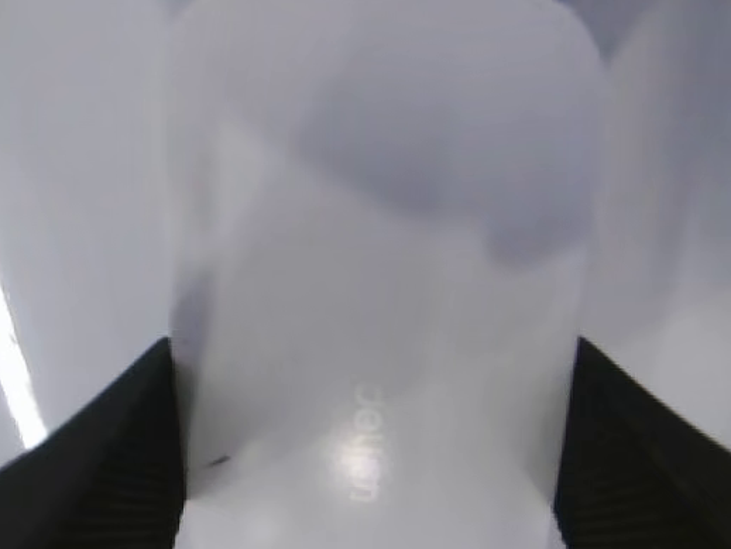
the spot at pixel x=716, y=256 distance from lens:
0.163 m
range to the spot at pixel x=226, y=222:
0.102 m
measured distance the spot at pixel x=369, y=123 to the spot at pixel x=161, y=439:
0.054 m
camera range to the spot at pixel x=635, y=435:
0.086 m
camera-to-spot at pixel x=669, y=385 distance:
0.180 m
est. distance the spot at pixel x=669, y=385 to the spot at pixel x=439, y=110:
0.120 m
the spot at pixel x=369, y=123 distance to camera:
0.096 m
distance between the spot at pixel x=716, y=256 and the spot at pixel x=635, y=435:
0.094 m
